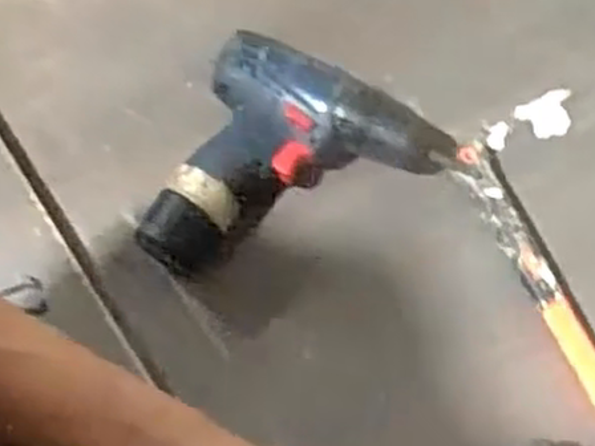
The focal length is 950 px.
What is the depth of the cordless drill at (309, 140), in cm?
69.2
